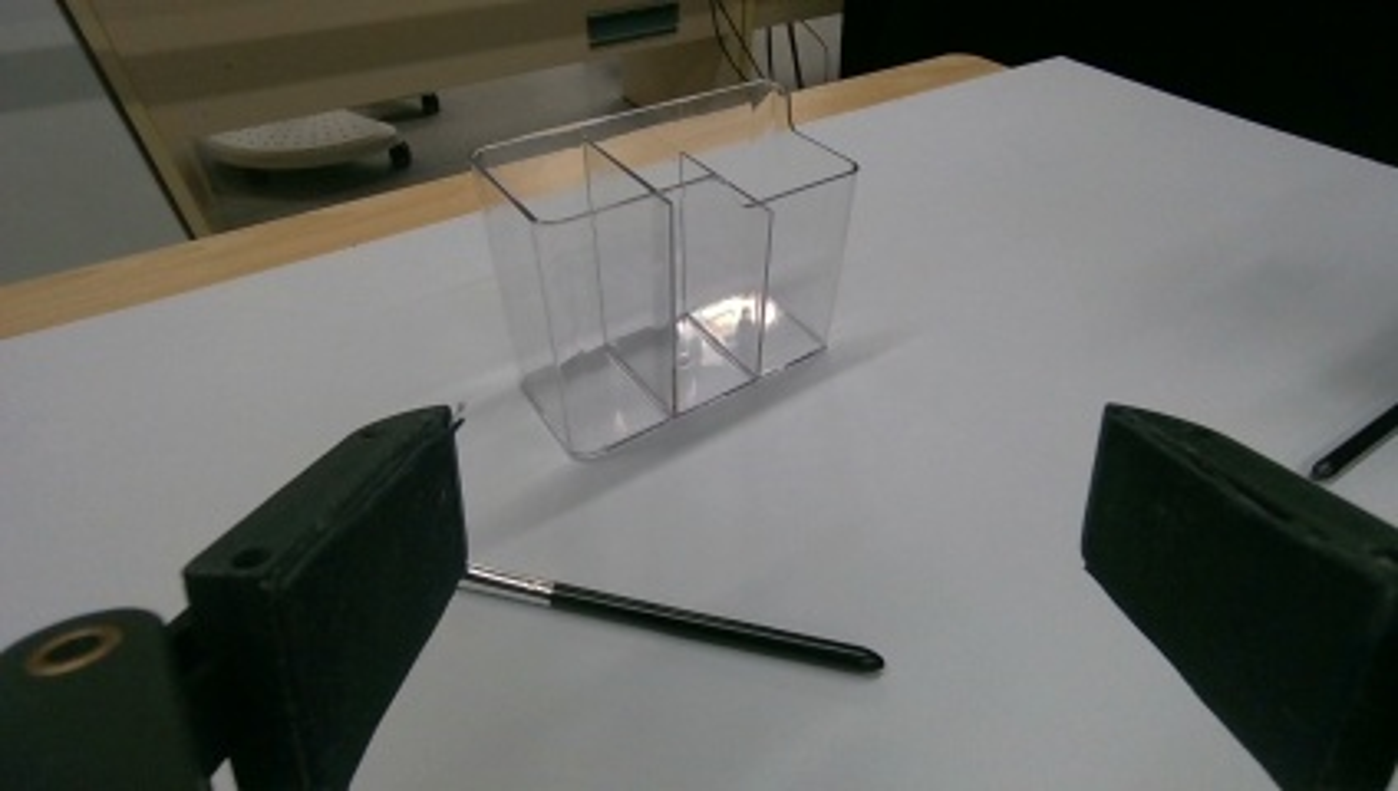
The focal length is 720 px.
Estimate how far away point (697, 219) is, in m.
0.230
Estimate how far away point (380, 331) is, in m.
0.328
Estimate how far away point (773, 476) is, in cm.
26.6
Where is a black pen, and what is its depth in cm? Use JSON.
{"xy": [565, 598], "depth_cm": 22.4}
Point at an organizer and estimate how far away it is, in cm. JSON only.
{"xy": [667, 205], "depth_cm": 22.0}
